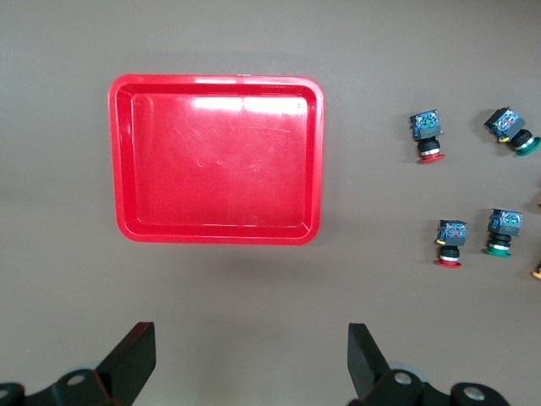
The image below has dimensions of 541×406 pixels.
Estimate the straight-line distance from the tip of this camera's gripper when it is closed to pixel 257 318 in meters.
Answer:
0.450

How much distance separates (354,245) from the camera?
22.29 inches

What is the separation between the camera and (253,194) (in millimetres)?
549

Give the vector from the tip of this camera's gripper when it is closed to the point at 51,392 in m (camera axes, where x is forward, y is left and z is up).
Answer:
(-0.065, 0.057, 0.006)

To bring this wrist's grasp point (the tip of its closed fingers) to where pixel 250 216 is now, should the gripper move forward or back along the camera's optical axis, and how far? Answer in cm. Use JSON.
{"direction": "forward", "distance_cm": 39.2}

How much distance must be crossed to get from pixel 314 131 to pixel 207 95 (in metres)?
0.179

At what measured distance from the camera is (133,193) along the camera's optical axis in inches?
21.43

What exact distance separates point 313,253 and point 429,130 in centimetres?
27.1

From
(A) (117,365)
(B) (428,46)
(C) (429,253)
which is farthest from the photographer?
(C) (429,253)

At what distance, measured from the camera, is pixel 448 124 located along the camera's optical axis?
531 millimetres

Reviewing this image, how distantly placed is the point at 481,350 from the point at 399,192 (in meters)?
0.342

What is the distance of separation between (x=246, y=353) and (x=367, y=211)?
34.0 cm

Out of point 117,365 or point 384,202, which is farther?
point 384,202

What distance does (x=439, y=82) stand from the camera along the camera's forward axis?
0.519m

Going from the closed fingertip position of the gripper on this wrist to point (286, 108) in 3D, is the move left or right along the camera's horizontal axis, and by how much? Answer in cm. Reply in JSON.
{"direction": "right", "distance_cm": 3.1}

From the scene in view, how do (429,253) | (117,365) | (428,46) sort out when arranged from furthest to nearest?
(429,253) → (428,46) → (117,365)

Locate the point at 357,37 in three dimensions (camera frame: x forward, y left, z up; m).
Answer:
(0.506, -0.132, 0.263)

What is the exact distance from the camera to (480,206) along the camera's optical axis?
555 mm

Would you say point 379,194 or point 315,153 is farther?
point 379,194

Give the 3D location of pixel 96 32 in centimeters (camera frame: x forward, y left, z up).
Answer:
(50.5, 27.4, 27.1)

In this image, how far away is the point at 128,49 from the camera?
0.509 meters

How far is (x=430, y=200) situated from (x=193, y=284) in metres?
0.436

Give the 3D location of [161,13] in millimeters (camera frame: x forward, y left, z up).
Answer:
(500, 173, 297)

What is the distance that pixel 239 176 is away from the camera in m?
0.544

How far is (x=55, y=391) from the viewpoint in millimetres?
98

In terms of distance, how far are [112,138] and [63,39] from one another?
172mm
